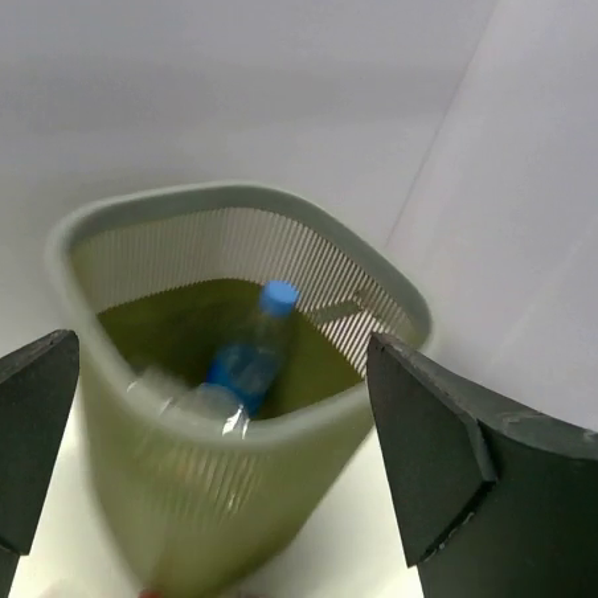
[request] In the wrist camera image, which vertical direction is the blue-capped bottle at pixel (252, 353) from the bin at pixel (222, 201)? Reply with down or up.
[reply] Down
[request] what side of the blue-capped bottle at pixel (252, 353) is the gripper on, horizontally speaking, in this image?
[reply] Left
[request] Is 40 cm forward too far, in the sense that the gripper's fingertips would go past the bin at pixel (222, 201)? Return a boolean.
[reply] True
